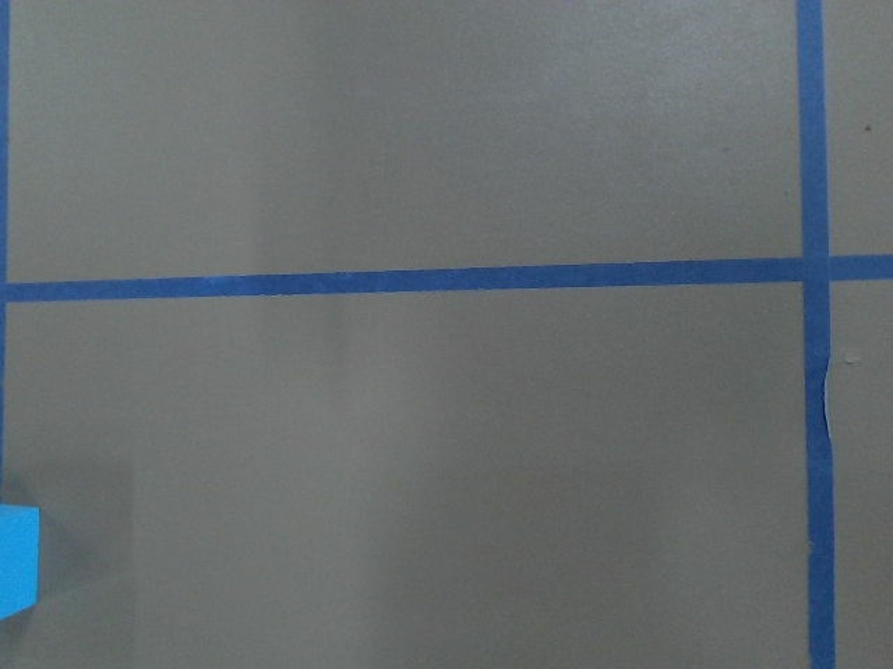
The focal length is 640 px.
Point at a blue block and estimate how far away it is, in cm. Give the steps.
Location: (20, 521)
Edge pixels: (19, 506), (19, 611)
Span in the image = 611 − 506 = 105 px
Actual span ≈ 5.1 cm
Depth = focal length × actual span / span in the image = 640 × 5.1 / 105 = 31.1 cm
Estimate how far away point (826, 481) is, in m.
0.261
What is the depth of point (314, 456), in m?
0.302
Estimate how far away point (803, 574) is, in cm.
26.1
